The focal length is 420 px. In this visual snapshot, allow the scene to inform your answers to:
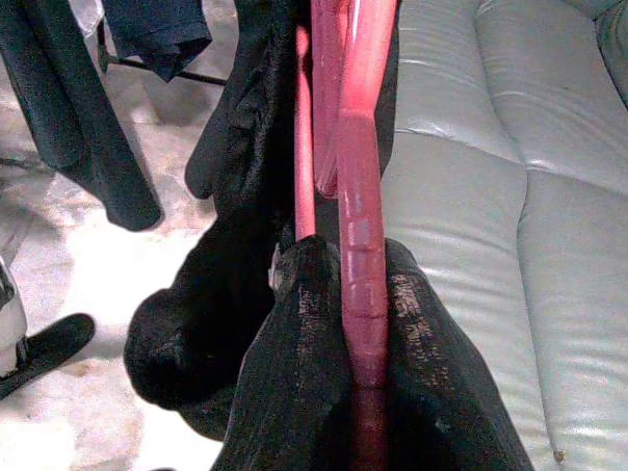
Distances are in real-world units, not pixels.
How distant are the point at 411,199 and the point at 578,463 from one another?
0.967 ft

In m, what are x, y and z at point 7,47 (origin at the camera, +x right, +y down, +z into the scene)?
(-0.339, -0.208, 0.461)

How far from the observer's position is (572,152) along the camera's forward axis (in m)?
0.60

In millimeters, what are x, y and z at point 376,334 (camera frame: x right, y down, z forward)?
(9, 14, 62)

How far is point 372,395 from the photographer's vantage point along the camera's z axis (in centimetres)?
6.2

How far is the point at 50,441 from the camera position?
637mm

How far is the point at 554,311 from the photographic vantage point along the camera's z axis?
0.45 m

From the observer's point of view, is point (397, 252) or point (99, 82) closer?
point (397, 252)

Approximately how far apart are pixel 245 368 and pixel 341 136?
0.04 meters

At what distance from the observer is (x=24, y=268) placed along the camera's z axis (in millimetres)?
757

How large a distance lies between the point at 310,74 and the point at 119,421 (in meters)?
0.70

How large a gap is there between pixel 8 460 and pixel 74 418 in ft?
0.31

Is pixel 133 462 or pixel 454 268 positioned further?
pixel 133 462

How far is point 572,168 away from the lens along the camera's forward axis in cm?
58.4

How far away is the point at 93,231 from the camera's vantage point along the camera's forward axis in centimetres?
81.6

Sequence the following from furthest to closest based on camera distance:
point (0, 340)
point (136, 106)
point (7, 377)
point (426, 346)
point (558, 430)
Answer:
point (136, 106) > point (7, 377) > point (0, 340) > point (558, 430) > point (426, 346)

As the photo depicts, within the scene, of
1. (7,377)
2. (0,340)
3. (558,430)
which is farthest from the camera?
(7,377)

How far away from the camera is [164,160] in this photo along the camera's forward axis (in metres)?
0.92

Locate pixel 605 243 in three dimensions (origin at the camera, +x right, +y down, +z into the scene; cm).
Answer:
(36.2, 1.0, 51.7)

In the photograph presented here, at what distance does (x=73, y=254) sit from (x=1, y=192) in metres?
0.21

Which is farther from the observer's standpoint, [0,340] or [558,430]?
[0,340]

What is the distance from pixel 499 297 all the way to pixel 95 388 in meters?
0.62

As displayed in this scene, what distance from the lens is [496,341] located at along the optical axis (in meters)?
0.41
